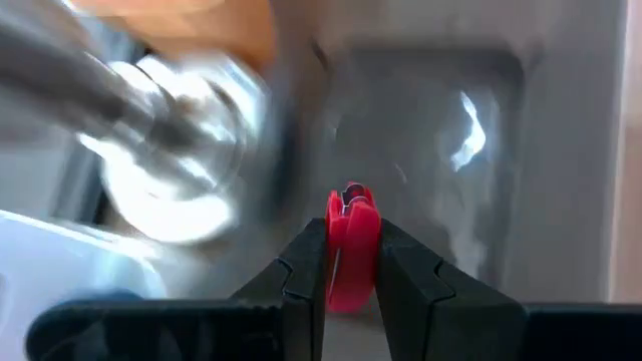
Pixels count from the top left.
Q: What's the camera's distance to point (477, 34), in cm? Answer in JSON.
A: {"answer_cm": 19.8}
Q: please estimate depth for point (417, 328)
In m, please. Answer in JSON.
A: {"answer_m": 0.063}
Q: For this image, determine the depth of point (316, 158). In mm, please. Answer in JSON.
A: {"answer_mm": 213}
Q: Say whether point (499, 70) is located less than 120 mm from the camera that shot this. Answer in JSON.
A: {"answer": false}
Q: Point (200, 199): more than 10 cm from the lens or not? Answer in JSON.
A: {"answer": true}
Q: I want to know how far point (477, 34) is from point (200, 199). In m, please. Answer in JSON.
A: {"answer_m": 0.195}
